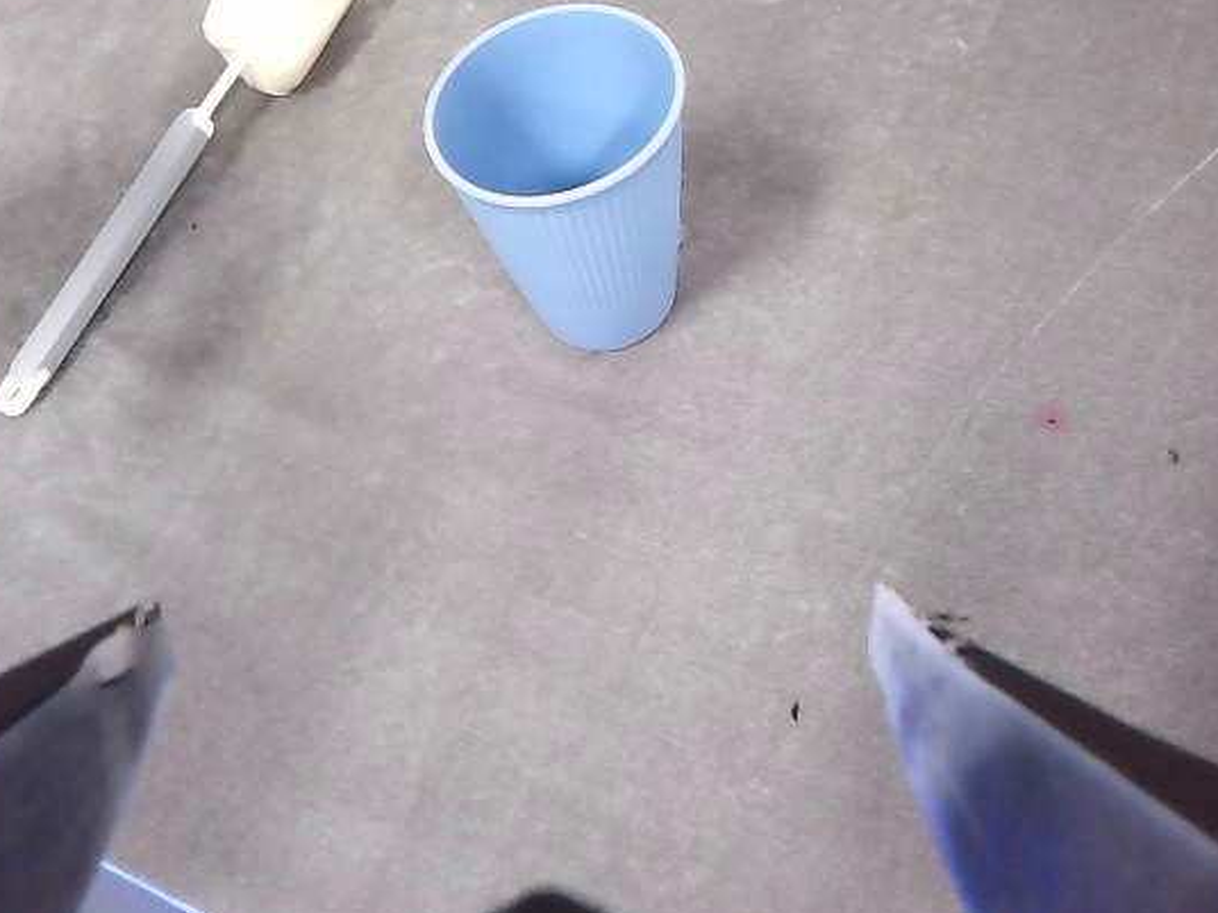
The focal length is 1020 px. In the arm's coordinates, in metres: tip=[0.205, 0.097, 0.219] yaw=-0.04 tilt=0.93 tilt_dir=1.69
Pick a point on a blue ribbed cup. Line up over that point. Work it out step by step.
Blue ribbed cup: at (551, 119)
Where the gripper would land: (663, 873)
Gap right in the image: about -0.020 m
Gap up in the image: about 0.237 m
Image right, in the arm's axes = (cos(yaw), sin(yaw)) = (cos(-0.04), sin(-0.04)) = (0.999, -0.040)
Image up, in the arm's axes = (-sin(yaw), cos(yaw)) = (0.040, 0.999)
Move = gap right * image right + gap up * image up = -0.020 * (0.999, -0.040) + 0.237 * (0.040, 0.999) = (-0.011, 0.238) m
New position = tip + move = (0.205, 0.097) + (-0.011, 0.238) = (0.194, 0.335) m
Length of the move = sqrt((-0.011)^2 + 0.238^2) = 0.238 m
Already lined up (within 0.02 m)? 0.238 >= 0.02, so no
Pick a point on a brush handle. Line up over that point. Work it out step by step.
Brush handle: at (46, 346)
Where the gripper would land: (663, 873)
Gap right in the image: about -0.257 m
Gap up in the image: about 0.218 m
Image right, in the arm's axes = (cos(yaw), sin(yaw)) = (cos(-0.04), sin(-0.04)) = (0.999, -0.040)
Image up, in the arm's axes = (-sin(yaw), cos(yaw)) = (0.040, 0.999)
Move = gap right * image right + gap up * image up = -0.257 * (0.999, -0.040) + 0.218 * (0.040, 0.999) = (-0.248, 0.228) m
New position = tip + move = (0.205, 0.097) + (-0.248, 0.228) = (-0.043, 0.325) m
Length of the move = sqrt((-0.248)^2 + 0.228^2) = 0.337 m
Already lined up (within 0.02 m)? 0.337 >= 0.02, so no
